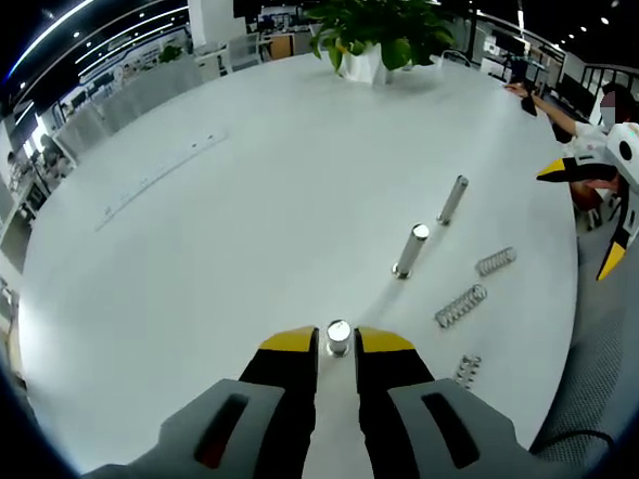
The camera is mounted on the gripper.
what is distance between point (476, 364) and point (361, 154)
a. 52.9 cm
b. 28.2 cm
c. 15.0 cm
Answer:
b.
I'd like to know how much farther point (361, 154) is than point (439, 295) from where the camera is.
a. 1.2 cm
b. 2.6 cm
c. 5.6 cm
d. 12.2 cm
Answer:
d.
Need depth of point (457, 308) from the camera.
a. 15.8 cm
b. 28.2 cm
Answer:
a.
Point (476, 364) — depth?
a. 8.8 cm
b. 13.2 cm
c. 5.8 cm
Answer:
b.
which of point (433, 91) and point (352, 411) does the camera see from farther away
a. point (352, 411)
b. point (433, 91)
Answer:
b.
